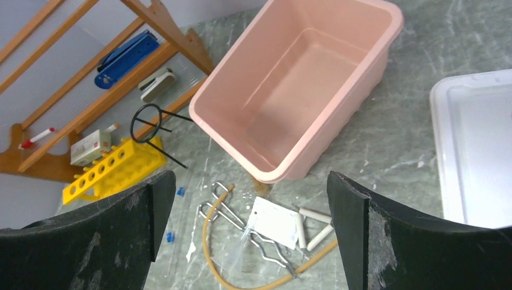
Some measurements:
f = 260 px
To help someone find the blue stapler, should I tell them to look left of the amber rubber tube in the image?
yes
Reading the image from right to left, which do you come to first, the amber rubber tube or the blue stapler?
the amber rubber tube
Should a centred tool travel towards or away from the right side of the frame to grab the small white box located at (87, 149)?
away from
